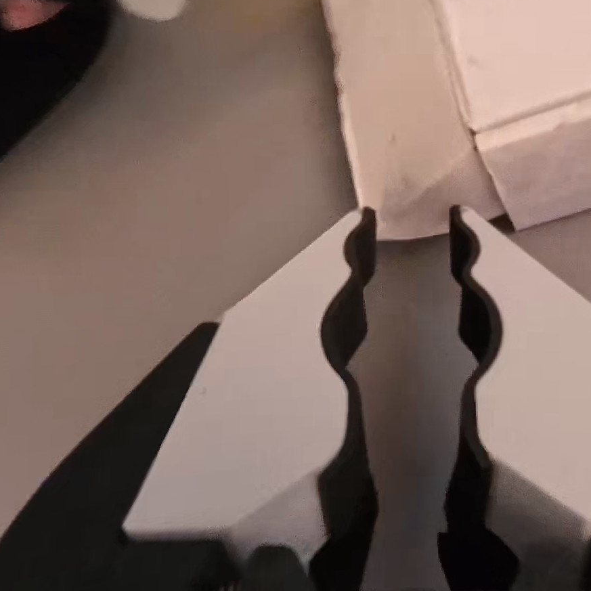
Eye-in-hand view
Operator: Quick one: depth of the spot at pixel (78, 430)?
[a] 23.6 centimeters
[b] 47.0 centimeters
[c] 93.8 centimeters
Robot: [a]
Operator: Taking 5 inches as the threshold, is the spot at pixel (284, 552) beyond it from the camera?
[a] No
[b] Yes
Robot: [a]
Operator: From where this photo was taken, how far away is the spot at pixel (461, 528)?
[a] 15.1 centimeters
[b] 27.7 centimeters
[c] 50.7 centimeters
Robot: [a]
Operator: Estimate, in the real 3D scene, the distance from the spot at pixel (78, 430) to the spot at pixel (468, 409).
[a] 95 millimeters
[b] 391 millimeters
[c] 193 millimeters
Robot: [c]
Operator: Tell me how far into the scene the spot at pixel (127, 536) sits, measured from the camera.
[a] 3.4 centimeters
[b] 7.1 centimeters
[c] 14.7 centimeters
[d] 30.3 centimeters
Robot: [b]
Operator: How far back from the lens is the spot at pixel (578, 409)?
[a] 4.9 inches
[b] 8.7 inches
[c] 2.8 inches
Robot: [c]
